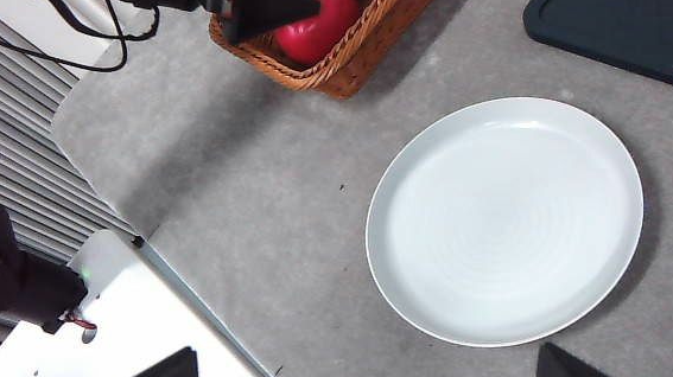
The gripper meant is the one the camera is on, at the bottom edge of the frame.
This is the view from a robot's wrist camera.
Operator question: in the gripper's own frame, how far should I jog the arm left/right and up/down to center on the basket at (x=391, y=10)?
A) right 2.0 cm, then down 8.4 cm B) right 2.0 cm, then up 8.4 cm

B

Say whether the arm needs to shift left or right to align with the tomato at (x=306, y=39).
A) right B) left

B

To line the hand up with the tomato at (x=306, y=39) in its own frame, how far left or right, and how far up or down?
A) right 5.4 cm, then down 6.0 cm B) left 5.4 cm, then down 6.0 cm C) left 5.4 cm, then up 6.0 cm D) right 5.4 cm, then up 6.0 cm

C

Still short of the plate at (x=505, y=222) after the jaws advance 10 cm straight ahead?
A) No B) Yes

B

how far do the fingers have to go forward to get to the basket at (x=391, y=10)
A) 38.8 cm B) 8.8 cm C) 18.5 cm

A

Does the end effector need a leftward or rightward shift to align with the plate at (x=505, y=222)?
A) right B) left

A

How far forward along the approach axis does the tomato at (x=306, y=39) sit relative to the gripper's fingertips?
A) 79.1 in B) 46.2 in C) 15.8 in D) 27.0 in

C

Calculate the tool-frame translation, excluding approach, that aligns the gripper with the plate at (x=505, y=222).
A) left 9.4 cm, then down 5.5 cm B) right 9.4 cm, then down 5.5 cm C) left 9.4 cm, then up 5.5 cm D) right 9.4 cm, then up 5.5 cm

B

